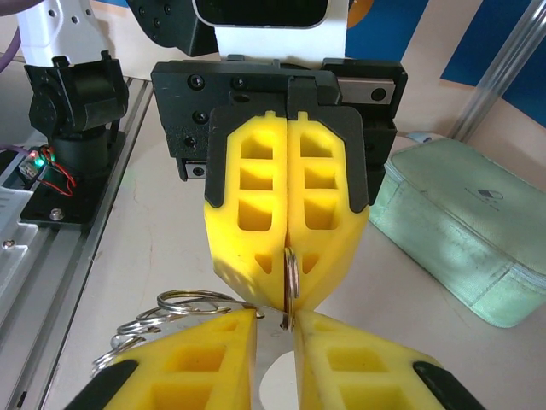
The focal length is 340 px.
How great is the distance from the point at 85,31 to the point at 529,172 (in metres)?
0.782

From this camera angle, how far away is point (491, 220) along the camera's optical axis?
0.410 metres

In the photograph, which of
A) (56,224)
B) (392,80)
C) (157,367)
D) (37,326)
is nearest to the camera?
(157,367)

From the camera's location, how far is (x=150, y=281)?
33.6cm

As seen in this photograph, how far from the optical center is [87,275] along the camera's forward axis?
327mm

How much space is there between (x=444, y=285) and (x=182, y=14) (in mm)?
417

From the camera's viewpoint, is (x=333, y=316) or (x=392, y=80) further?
(x=333, y=316)

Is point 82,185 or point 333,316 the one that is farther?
point 82,185

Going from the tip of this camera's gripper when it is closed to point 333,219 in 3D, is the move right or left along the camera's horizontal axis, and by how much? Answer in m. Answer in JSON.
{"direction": "right", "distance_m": 0.018}

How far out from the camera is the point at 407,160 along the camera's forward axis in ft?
1.550

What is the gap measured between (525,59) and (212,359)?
2.897ft

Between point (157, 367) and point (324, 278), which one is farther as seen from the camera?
point (324, 278)

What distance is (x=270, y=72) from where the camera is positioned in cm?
12.5

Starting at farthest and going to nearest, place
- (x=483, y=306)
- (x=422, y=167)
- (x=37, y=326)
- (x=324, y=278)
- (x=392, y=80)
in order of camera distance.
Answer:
1. (x=422, y=167)
2. (x=483, y=306)
3. (x=37, y=326)
4. (x=392, y=80)
5. (x=324, y=278)

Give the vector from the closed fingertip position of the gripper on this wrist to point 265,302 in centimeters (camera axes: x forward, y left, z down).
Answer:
(0.1, 0.3, -0.6)

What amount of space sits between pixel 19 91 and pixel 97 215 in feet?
1.058

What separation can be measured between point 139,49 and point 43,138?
27.1 centimetres

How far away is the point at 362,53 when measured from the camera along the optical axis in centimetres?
67.7

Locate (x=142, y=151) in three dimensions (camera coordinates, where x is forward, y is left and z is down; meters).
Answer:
(0.490, 0.188, -0.078)

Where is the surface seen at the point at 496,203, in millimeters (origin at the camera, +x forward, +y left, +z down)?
(452, -307, -2)

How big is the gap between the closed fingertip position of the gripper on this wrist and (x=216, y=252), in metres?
0.027

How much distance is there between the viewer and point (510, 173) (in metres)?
0.523

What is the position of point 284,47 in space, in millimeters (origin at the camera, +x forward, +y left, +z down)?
(134, -5, -63)

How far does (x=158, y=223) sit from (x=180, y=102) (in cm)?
28.8

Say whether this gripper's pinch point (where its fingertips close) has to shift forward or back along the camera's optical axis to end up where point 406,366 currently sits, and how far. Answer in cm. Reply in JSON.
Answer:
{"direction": "back", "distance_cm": 3.2}

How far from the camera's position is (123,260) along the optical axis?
1.138ft

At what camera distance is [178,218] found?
1.342ft
